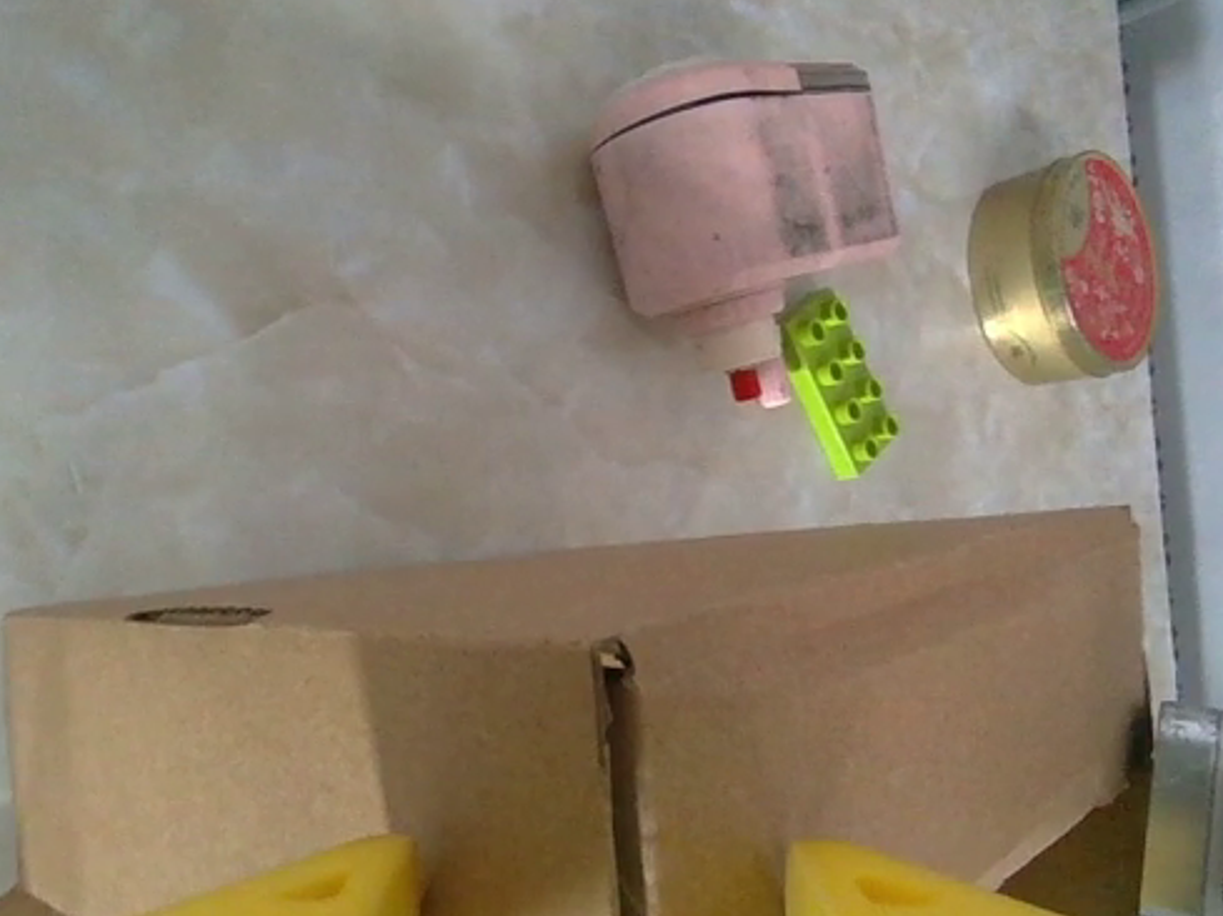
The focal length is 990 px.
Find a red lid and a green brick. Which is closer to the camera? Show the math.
Red lid: pixel (1069, 269), depth ≈ 41.0 cm
Green brick: pixel (841, 384), depth ≈ 35.6 cm
Comparison: 35.6 < 41.0
Closer to the camera: green brick
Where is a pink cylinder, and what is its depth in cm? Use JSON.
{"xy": [749, 183], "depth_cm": 26.5}
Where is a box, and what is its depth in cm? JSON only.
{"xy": [811, 671], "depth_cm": 9.9}
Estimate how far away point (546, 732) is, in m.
0.08
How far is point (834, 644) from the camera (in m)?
0.10
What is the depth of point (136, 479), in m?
0.22
